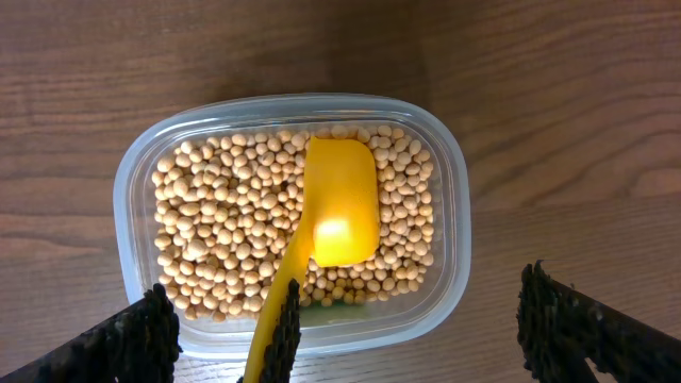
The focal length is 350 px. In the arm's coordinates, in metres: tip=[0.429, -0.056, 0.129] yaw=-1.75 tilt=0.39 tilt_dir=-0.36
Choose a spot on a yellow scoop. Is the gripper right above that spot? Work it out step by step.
Yellow scoop: pixel (336, 232)
Spot straight below the gripper: (327, 260)
Error right in the picture ~ 0.005 m
Error up in the picture ~ 0.013 m
Picture right, in the arm's axes = (cos(yaw), sin(yaw)) = (cos(-1.75), sin(-1.75)) = (-0.178, -0.984)
Picture up, in the arm's axes = (-sin(yaw), cos(yaw)) = (0.984, -0.178)
Move = error right * picture right + error up * picture up = 0.005 * (-0.178, -0.984) + 0.013 * (0.984, -0.178) = (0.012, -0.007) m
Target = tip + move = (0.429, -0.056) + (0.012, -0.007) = (0.441, -0.063) m
Distance to move = sqrt(0.012**2 + (-0.007)**2) = 0.014 m
Lined up (within 0.02 m)? 0.014 < 0.02, so yes
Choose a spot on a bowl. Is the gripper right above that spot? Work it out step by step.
Bowl: pixel (344, 329)
Spot straight below the gripper: (327, 260)
Error right in the picture ~ 0.009 m
Error up in the picture ~ -0.036 m
Picture right, in the arm's axes = (cos(yaw), sin(yaw)) = (cos(-1.75), sin(-1.75)) = (-0.178, -0.984)
Picture up, in the arm's axes = (-sin(yaw), cos(yaw)) = (0.984, -0.178)
Move = error right * picture right + error up * picture up = 0.009 * (-0.178, -0.984) + (-0.036) * (0.984, -0.178) = (-0.037, -0.002) m
Target = tip + move = (0.429, -0.056) + (-0.037, -0.002) = (0.392, -0.058) m
Distance to move = sqrt((-0.037)**2 + (-0.002)**2) = 0.037 m
Lined up (within 0.02 m)? 0.037 >= 0.02, so no
